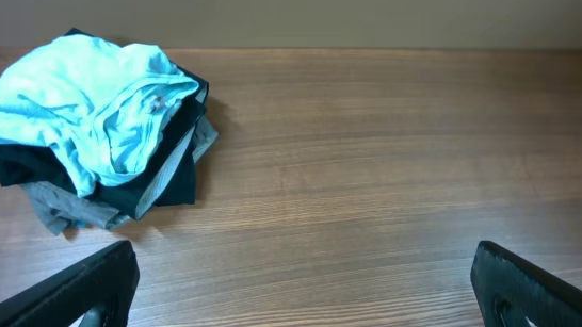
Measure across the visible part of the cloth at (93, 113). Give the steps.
True size: about 20.2 cm
Edge pixels: (17, 61), (152, 154)
Size in pixels = sqrt((152 - 17)^2 + (154 - 61)^2) = 164 px
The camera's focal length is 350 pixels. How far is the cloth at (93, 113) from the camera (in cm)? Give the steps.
Depth = focal length * true size / size in pixels = 350 * 20.2 / 164 = 43.1 cm
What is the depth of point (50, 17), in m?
0.592
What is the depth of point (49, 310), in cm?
6.4
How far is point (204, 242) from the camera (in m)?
0.512
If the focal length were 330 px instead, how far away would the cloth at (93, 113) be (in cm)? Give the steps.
Depth = focal length * true size / size in pixels = 330 * 20.2 / 164 = 40.6 cm
